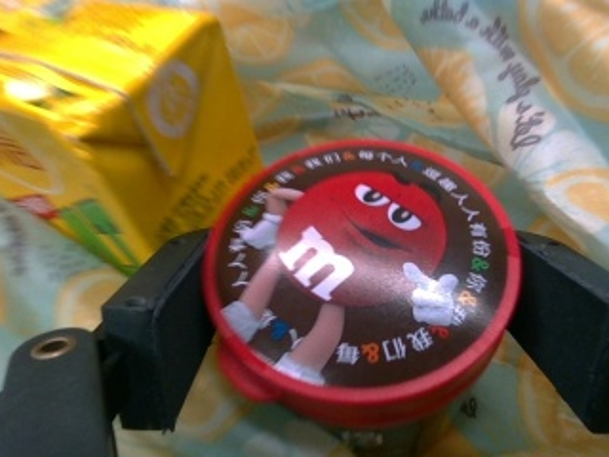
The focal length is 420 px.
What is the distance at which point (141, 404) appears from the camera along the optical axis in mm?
64

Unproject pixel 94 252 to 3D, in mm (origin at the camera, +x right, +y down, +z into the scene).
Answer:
(-52, 6, 104)

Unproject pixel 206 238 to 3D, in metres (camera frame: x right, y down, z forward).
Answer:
(-0.019, 0.002, 0.082)

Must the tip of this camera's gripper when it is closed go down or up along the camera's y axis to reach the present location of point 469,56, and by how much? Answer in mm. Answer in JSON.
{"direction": "up", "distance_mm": 52}

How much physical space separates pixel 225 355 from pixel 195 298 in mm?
11

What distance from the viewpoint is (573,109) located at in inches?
3.64

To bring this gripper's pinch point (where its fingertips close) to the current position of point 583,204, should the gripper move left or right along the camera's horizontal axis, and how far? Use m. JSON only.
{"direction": "right", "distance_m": 0.048}

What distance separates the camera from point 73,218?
0.098 meters

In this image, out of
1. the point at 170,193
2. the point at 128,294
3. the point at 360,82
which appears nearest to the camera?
the point at 128,294

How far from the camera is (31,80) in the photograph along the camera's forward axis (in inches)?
2.97

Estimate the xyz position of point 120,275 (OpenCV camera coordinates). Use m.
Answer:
(-0.042, 0.011, 0.096)

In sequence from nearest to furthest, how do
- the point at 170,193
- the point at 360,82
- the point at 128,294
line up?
the point at 128,294
the point at 170,193
the point at 360,82

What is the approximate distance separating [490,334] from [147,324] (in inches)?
2.02

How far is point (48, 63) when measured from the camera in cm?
7.8

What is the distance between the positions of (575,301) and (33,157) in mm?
104

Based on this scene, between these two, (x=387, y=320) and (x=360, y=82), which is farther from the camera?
(x=360, y=82)

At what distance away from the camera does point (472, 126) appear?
0.108m

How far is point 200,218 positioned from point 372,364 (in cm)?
5.8

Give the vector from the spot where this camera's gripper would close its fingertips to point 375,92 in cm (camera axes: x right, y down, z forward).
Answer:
(1.5, -6.1, 5.2)

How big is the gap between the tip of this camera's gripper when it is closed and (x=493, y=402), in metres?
0.070

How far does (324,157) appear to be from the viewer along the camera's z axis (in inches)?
3.42

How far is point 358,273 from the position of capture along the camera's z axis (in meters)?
0.070

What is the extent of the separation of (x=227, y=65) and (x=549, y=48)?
7.5 centimetres

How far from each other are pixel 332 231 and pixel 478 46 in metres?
0.069

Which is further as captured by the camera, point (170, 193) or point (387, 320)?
point (170, 193)

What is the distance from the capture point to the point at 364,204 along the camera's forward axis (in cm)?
7.8

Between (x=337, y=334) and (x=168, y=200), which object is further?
(x=168, y=200)
